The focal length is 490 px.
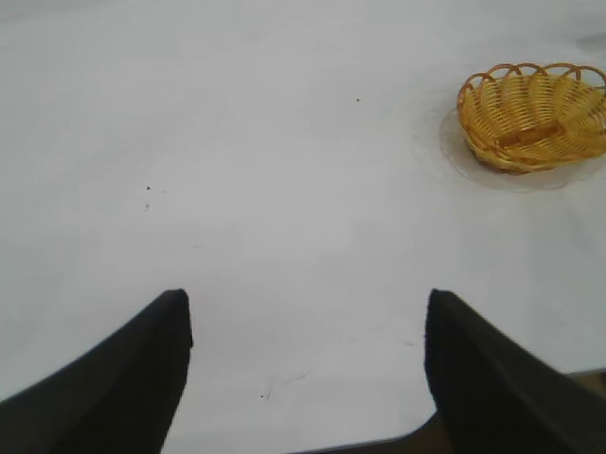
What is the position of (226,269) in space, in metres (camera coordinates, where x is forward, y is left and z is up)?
(0.384, 0.065, -0.043)

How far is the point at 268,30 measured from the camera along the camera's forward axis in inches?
21.99

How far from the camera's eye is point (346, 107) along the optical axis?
0.496m

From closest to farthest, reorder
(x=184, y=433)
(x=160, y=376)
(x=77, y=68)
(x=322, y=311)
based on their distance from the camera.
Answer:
(x=160, y=376) → (x=184, y=433) → (x=322, y=311) → (x=77, y=68)

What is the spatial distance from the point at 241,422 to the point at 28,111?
353mm

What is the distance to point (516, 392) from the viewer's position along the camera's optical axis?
0.082 m

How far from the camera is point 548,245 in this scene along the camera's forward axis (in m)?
0.413

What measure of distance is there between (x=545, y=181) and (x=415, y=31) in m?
0.238

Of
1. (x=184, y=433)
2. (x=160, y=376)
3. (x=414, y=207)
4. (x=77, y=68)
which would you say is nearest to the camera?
(x=160, y=376)

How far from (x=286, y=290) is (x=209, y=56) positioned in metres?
0.288

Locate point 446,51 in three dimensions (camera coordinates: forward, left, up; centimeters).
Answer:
(55.6, -15.5, 18.5)

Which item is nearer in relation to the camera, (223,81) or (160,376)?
(160,376)

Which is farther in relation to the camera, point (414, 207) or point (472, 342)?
point (414, 207)

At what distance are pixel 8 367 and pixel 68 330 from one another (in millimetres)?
42

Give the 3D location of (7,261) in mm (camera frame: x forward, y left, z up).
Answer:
(377, 231, -36)

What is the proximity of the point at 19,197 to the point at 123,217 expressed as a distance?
0.089 meters

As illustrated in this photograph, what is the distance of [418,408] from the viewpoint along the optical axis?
333 mm

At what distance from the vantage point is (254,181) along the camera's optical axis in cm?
43.5

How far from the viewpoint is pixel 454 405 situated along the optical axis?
4.26 inches

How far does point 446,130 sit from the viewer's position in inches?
19.08

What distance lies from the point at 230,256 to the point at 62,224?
0.139 meters

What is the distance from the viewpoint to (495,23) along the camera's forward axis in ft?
1.943
